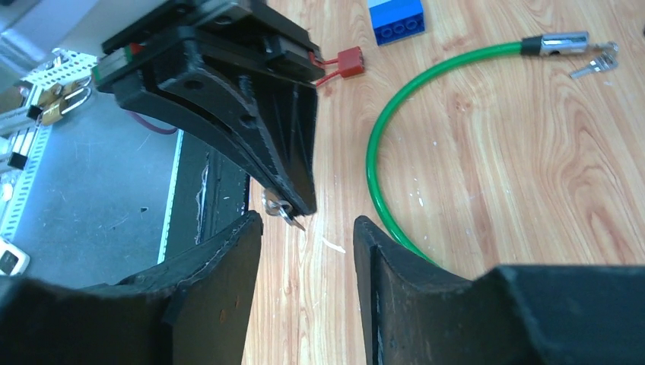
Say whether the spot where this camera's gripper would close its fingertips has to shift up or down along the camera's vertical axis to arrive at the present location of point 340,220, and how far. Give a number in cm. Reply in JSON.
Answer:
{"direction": "down", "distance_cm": 2.7}

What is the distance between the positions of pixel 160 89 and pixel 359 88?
32.9 cm

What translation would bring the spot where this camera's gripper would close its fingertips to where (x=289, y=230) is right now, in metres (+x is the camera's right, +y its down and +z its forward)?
(-0.030, 0.041, 0.240)

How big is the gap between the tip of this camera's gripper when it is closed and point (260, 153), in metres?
0.04

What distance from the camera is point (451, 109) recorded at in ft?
1.23

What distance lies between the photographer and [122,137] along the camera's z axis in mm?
564

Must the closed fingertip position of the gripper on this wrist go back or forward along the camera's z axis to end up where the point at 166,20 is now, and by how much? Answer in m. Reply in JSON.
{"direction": "back", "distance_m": 0.024}

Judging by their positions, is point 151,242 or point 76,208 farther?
point 76,208

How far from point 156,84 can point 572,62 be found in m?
0.41

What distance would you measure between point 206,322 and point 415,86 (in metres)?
0.38

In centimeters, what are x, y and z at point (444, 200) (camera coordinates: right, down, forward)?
(13.1, 2.0, 34.0)

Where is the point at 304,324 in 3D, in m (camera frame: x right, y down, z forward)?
(-0.015, 0.151, 0.343)

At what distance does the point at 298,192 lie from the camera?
0.19 m

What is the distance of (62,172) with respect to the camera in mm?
587

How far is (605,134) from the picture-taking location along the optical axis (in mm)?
310

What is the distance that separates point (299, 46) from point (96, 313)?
158 millimetres

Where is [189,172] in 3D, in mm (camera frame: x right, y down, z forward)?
(-189, -13, 476)

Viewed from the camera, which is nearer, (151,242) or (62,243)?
(151,242)

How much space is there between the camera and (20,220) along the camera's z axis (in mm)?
578

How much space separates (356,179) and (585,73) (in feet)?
0.86

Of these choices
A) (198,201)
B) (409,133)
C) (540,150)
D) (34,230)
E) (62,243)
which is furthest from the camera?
(34,230)

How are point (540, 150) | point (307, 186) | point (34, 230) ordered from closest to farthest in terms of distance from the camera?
point (307, 186), point (540, 150), point (34, 230)

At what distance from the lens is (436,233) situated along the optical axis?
0.33 meters

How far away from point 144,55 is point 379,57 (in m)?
0.36

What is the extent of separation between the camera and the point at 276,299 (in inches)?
14.31

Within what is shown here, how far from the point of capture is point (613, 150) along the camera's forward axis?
30.3 centimetres

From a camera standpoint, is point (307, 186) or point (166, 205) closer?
point (307, 186)
